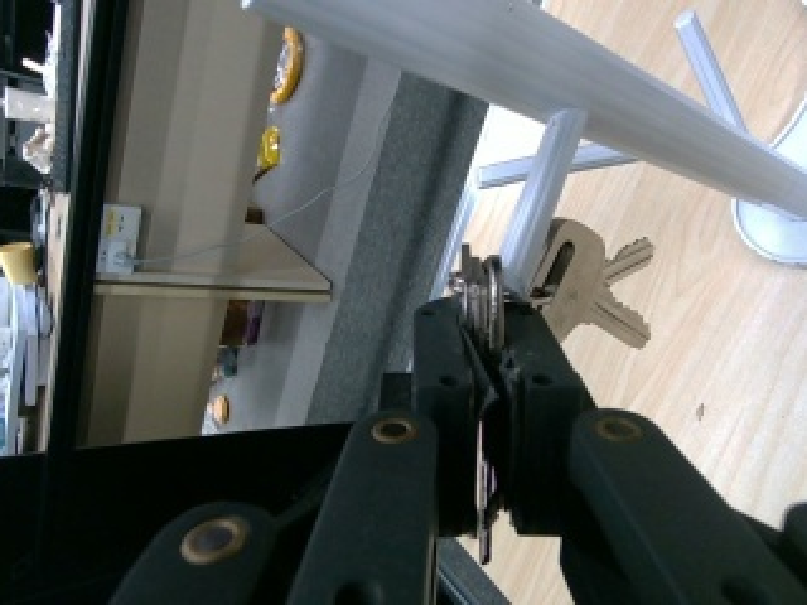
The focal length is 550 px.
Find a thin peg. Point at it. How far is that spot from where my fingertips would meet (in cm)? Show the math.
Where the fingertips would meet: at (475, 339), depth: about 11.4 cm
Thin peg: at (543, 200), depth: about 10.8 cm
Forward = object depth - fingertip depth = 10.8 - 11.4 = -0.6 cm
Right of the fingertips: about 1.3 cm
Down from the fingertips: about -2.8 cm
Total distance = sqrt(forward^2 + right^2 + down^2) = sqrt((-0.6)^2 + 1.3^2 + (-2.8)^2) = 3.1 cm
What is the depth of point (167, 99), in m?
1.399
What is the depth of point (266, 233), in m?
2.271
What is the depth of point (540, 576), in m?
0.367
